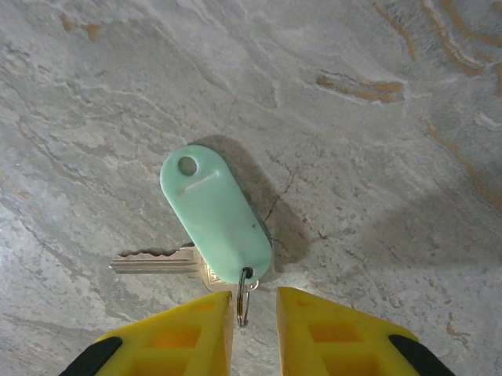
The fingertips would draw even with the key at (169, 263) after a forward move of 1.7 cm.
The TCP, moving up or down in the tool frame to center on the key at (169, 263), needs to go 0.2 cm up.
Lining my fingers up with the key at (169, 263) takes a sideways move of 3.0 cm to the left.
